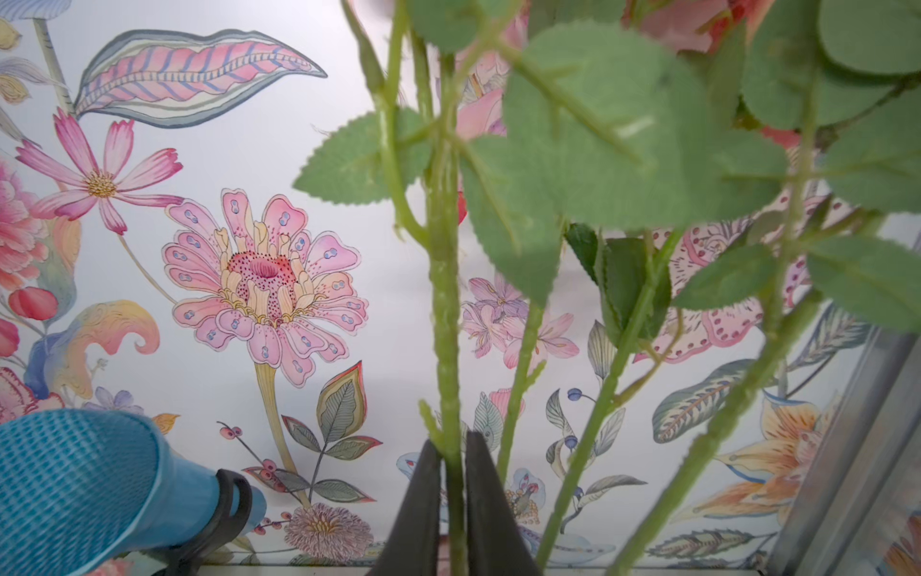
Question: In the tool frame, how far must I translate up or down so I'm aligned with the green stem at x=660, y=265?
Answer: Up: 34 mm.

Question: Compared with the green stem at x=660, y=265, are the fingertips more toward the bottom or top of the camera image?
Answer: Bottom.

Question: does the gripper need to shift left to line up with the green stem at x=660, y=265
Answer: No.

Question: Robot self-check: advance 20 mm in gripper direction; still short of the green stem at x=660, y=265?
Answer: Yes.

